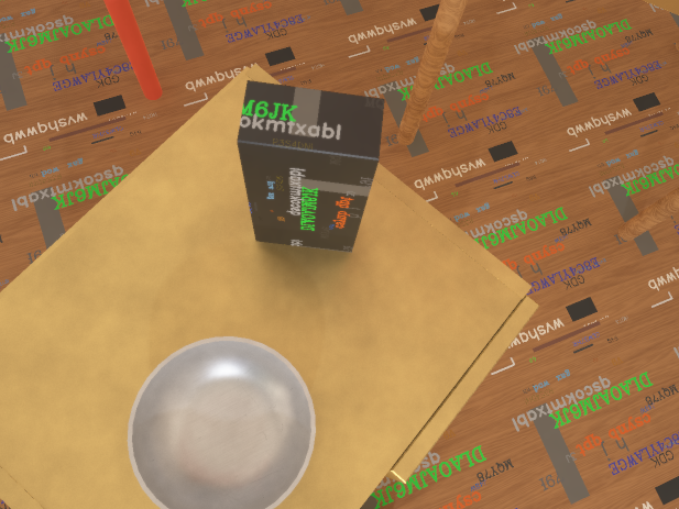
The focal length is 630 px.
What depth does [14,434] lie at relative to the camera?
0.45 meters

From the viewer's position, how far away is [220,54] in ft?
3.33

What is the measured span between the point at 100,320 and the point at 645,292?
801mm

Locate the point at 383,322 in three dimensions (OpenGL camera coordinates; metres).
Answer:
(0.034, -0.053, -0.487)

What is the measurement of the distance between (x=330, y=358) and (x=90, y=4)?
0.83 meters

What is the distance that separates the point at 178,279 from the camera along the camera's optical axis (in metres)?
0.49

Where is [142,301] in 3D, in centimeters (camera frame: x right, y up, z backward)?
(-15.0, -3.6, -48.0)

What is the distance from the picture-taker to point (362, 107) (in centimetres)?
34.7

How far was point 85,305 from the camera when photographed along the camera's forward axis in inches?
18.74

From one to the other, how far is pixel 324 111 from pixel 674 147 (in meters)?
0.89

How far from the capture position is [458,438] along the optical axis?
2.829ft

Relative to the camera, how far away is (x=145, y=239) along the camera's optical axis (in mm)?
494

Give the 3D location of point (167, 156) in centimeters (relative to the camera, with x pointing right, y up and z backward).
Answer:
(-14.0, 8.0, -51.6)

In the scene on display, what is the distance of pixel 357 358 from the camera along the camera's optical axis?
18.81 inches

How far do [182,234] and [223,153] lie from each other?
0.08m

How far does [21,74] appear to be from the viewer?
97.9 cm
